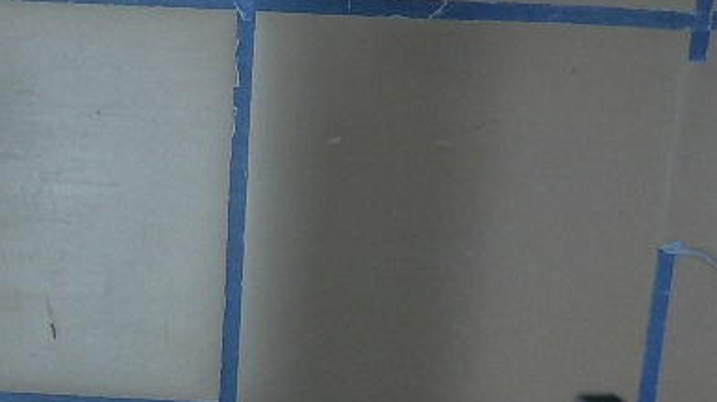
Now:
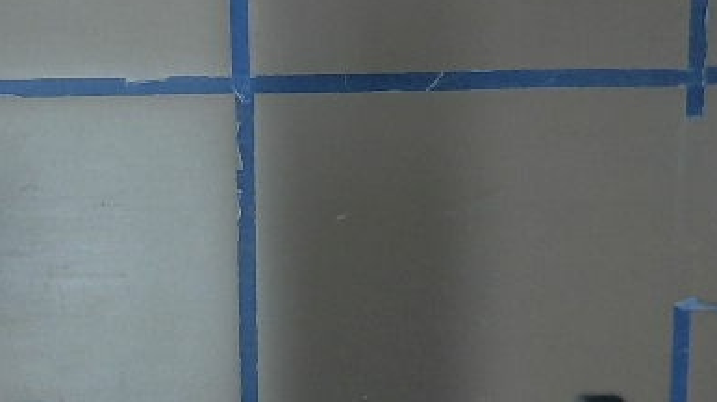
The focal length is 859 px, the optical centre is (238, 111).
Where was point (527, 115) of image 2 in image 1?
[528, 50]
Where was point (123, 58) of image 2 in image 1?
out of view
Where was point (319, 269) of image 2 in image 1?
[310, 191]
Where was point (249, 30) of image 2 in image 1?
out of view
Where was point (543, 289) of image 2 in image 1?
[531, 224]
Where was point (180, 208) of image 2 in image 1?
[175, 121]
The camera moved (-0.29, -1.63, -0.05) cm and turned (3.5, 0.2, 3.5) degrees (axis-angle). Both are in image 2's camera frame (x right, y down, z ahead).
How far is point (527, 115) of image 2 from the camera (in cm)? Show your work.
Same point in image 1: (528, 50)
Lens distortion: small
Corrected for the turn = (528, 50) rotated by (-3.5, -0.2, -3.5) degrees = (521, 85)
Parallax in y = 85 - 115 = -30 px
Pixels from centre = 85 - 111 = -26 px
Depth = (focal length * move down - pixels from centre * move ahead) / parallax = (859 * (-1.63) - (-26) * (-0.05)) / (-30) = (-1400.17 - 1.3) / (-30) = -1401.47 / (-30) = 46.7 cm
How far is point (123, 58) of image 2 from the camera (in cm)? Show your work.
Same point in image 1: out of view, so can't triangulate
Estimated depth ≈ 46.2 cm
